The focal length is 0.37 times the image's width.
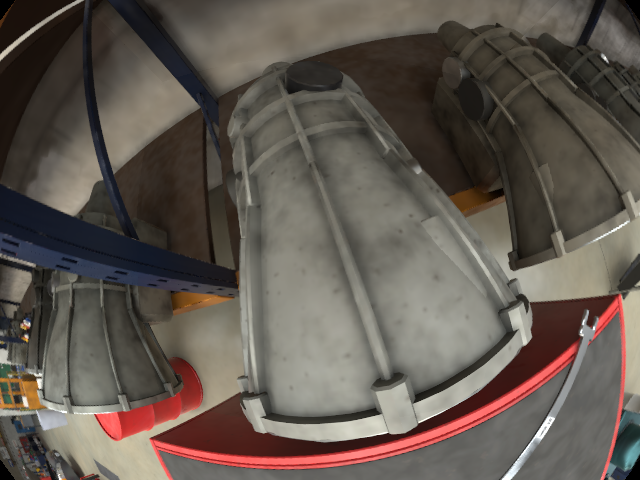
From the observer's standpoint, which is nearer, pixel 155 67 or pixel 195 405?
pixel 155 67

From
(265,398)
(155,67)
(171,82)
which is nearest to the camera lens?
(265,398)

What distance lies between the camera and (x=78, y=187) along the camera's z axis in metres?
0.911

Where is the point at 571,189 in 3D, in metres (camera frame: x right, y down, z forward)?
(0.367, -0.074, 0.192)

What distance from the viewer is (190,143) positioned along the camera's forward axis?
0.833 metres

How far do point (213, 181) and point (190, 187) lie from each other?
806 millimetres

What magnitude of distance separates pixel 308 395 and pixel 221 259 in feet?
4.541

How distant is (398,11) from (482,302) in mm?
1215

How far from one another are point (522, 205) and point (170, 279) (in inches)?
26.35

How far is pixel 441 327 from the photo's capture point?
0.145m

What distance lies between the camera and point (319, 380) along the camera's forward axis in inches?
5.97

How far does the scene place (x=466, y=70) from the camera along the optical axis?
352 millimetres

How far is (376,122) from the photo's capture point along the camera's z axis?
1.176 feet

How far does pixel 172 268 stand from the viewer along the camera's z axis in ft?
1.280

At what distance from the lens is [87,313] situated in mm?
337

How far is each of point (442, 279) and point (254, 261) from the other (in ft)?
0.597

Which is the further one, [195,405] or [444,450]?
[195,405]

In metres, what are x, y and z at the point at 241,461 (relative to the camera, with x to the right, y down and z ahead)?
(-0.101, 0.285, 0.192)

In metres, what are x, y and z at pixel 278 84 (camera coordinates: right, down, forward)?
(-0.064, -0.240, 0.303)

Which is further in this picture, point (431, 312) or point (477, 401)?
point (477, 401)

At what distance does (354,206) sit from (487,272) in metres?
0.137

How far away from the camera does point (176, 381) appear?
1.602 ft

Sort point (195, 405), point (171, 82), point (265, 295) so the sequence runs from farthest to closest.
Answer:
point (195, 405) > point (171, 82) > point (265, 295)
